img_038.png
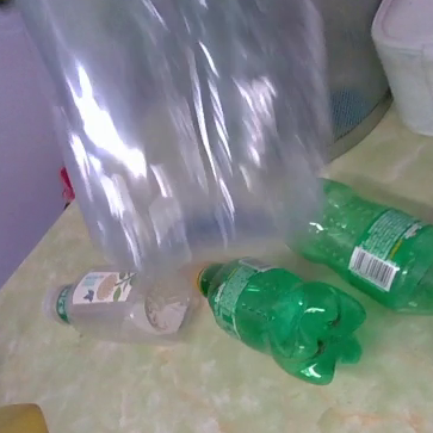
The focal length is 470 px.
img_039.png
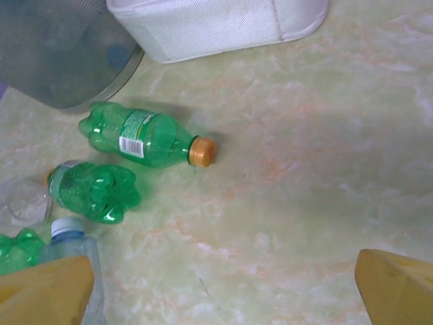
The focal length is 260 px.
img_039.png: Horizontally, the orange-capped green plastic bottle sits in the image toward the left.
